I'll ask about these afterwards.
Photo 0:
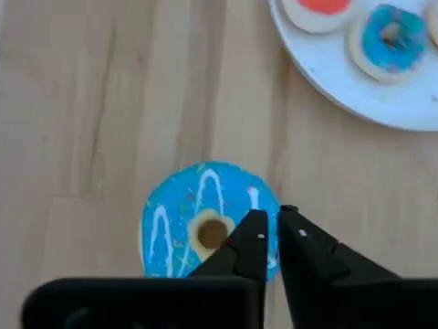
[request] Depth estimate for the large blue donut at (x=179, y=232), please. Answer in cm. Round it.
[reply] 16 centimetres.
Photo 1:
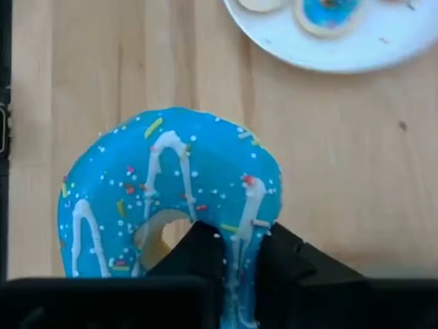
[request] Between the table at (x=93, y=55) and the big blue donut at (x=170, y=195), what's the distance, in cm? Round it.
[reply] 24 centimetres.
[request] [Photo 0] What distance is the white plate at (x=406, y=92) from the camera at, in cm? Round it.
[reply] 19 centimetres.
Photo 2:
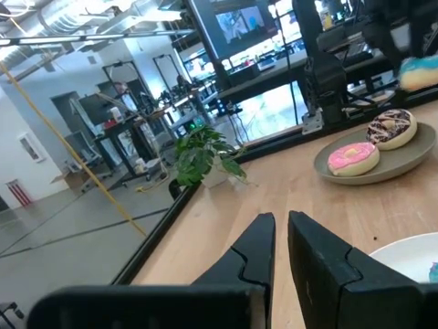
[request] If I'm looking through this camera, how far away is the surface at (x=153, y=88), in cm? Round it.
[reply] 464 centimetres.
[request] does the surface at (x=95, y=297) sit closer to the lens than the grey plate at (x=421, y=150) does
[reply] Yep.
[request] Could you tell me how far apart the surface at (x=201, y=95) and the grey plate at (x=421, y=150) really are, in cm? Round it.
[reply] 405 centimetres.
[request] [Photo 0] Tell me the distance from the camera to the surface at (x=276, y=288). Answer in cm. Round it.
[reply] 18 centimetres.
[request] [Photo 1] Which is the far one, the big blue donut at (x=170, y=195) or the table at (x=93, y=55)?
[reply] The table.
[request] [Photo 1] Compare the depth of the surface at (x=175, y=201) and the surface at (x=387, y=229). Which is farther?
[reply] The surface at (x=387, y=229).
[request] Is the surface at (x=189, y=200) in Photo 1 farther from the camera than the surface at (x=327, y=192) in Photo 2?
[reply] Nope.
